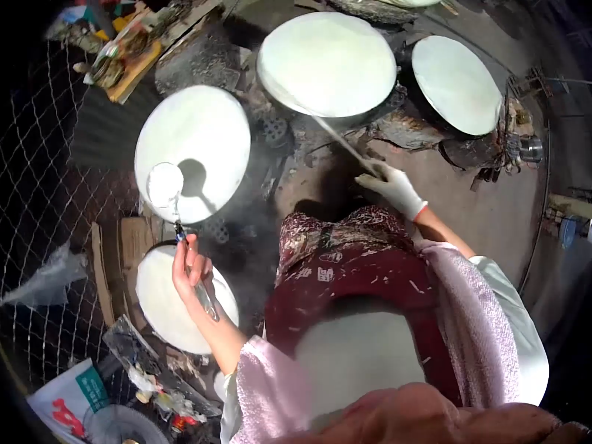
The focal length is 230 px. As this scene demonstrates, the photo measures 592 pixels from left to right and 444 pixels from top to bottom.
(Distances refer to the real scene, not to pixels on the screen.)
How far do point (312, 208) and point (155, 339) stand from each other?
111.5cm

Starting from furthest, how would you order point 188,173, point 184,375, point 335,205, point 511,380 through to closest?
point 335,205 > point 184,375 > point 188,173 > point 511,380

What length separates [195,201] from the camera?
0.563 meters

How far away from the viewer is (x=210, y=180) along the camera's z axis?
0.557 meters

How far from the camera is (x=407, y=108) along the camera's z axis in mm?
682

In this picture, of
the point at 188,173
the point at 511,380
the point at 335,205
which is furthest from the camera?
the point at 335,205

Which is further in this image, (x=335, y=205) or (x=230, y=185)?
(x=335, y=205)

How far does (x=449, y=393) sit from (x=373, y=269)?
189 mm

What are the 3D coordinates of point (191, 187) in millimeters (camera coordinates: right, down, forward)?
(-279, -94, 555)

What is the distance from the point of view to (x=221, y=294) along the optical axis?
59.5 cm

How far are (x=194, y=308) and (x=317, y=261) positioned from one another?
0.228 meters

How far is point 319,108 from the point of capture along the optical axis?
521 millimetres

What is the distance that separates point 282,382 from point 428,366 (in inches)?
5.39

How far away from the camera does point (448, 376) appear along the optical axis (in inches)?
4.98

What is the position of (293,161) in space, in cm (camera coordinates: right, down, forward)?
(-2.2, -35.2, 129.1)

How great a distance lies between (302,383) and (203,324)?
0.250m

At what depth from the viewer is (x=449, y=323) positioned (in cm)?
17.7

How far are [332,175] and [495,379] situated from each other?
127.1 cm

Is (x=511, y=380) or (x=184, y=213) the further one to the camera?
(x=184, y=213)

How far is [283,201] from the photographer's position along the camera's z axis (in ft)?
4.405

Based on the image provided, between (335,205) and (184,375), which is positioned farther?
(335,205)

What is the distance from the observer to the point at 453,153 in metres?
1.052

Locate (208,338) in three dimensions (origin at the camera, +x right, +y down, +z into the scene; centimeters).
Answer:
(-17.0, 21.0, 36.0)
